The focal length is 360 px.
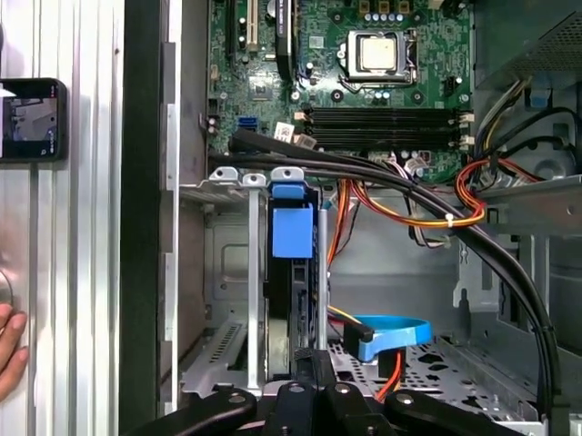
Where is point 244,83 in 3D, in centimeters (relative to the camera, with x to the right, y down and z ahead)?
(-4.4, -13.1, 33.7)

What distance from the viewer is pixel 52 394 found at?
0.351 m

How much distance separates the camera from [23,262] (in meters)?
0.355

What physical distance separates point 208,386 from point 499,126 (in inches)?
13.32

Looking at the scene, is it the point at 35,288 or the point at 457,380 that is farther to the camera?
the point at 35,288

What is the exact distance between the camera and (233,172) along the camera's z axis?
7.57 inches

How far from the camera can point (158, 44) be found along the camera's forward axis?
17.8cm

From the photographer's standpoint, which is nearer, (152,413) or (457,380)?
(152,413)

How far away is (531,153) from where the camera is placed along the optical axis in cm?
34.6

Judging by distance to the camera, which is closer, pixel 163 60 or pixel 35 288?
pixel 163 60

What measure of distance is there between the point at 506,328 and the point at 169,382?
0.250 meters

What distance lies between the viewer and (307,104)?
1.046 feet

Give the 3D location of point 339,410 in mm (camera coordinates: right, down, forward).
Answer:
(13, 52, 98)

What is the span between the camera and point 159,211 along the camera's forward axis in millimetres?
179

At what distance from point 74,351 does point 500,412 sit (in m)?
0.369

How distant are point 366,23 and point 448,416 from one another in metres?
0.342

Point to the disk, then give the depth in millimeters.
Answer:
(291, 273), 196 millimeters

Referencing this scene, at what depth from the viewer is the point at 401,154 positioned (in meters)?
0.327

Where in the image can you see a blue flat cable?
[391,331]
